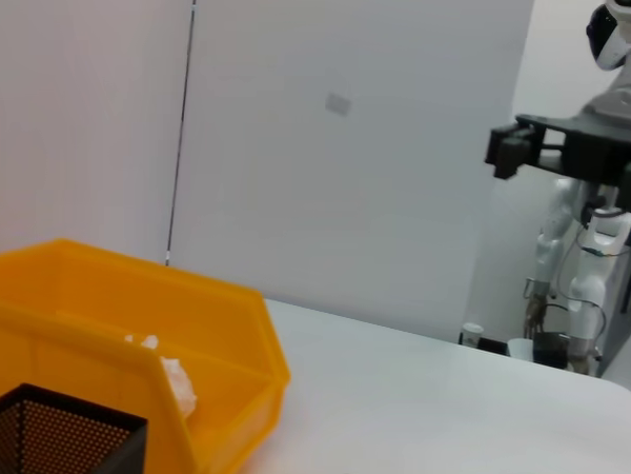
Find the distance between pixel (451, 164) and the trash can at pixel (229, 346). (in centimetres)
It comes to 40.5 centimetres.
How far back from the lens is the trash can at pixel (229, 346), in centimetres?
Approximately 48.9 centimetres.
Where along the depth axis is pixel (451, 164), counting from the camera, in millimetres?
About 776 millimetres from the camera.
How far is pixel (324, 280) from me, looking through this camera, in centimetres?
83.3 centimetres or so.
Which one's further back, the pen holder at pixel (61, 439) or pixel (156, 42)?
Pixel (156, 42), it's more distant.
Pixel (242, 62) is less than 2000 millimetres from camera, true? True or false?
True.
